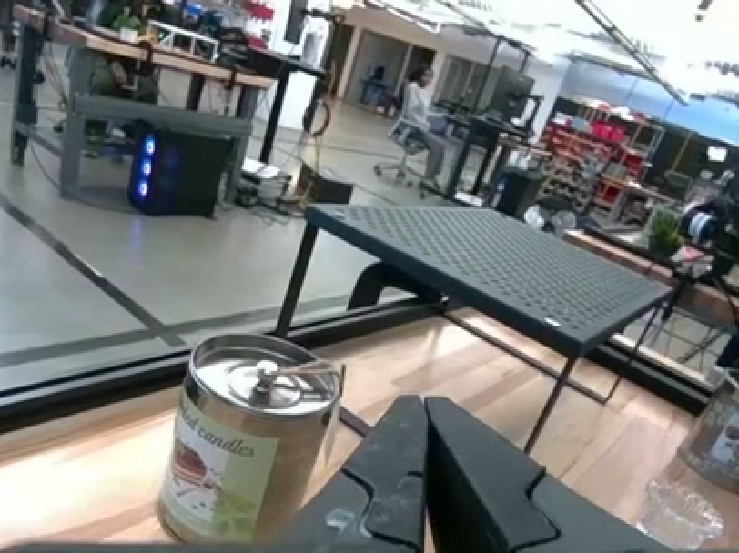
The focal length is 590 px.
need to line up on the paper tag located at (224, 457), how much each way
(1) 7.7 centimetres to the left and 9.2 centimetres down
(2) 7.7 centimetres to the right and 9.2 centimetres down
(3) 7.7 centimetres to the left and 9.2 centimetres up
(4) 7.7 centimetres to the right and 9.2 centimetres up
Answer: 1
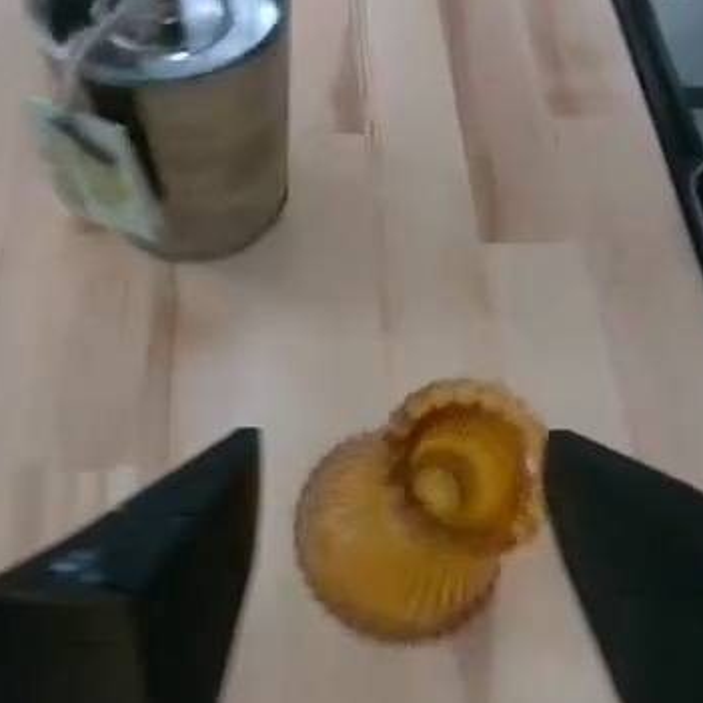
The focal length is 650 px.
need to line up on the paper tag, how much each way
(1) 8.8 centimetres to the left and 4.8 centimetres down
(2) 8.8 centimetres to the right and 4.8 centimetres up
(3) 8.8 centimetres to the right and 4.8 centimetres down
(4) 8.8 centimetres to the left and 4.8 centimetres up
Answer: 4
